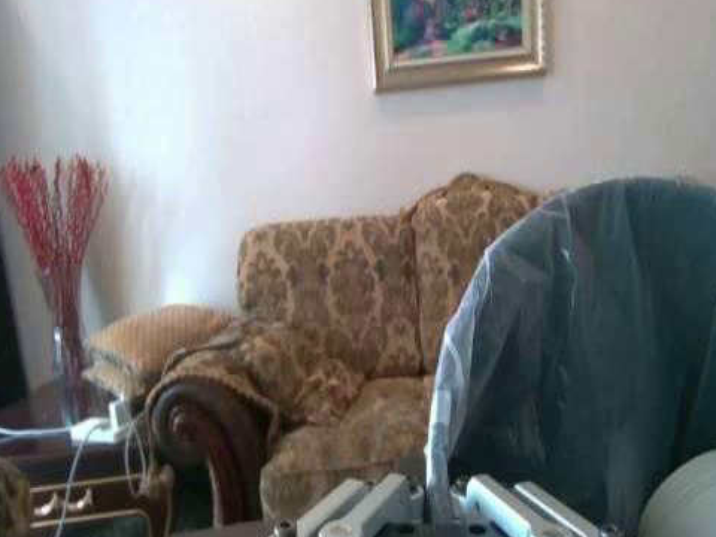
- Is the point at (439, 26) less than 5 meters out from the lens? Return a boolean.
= True
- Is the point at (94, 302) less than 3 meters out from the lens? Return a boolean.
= True
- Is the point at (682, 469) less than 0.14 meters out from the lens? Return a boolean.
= False
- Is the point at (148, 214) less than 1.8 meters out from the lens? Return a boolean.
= False
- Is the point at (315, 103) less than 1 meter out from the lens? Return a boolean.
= False
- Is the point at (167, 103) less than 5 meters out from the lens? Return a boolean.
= True
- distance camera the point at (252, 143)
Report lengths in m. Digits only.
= 2.34
